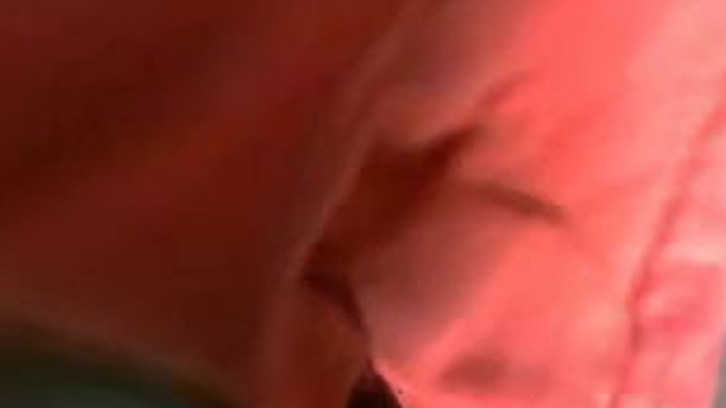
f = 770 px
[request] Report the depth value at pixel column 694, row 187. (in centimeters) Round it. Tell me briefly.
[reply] The estimated depth of pixel column 694, row 187 from the camera is 12 centimeters.
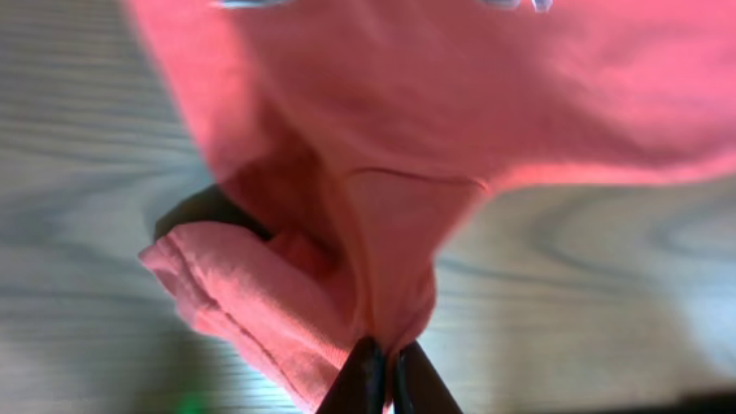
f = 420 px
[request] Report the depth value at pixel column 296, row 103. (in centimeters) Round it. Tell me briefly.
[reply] The estimated depth of pixel column 296, row 103 from the camera is 22 centimeters.
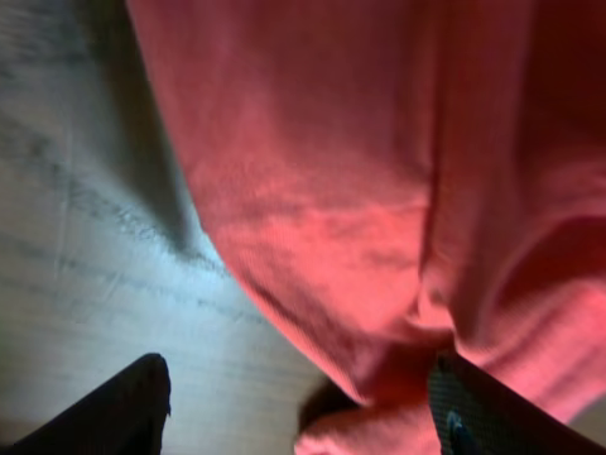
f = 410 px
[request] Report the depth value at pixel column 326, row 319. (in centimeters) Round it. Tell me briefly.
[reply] The estimated depth of pixel column 326, row 319 from the camera is 12 centimeters.
